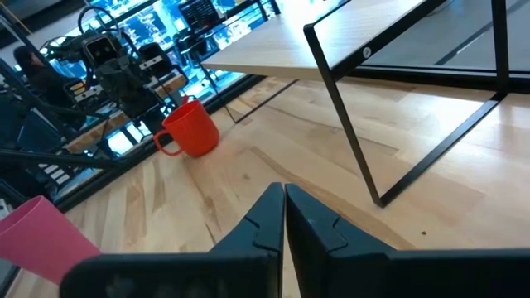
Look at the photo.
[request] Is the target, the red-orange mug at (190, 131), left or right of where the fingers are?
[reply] Left.
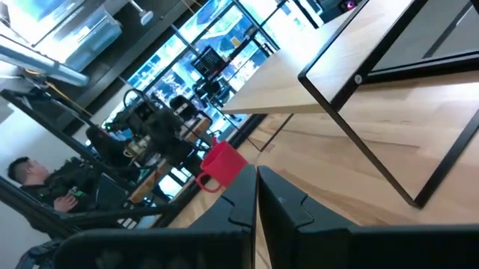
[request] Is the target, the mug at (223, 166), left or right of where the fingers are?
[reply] Left.
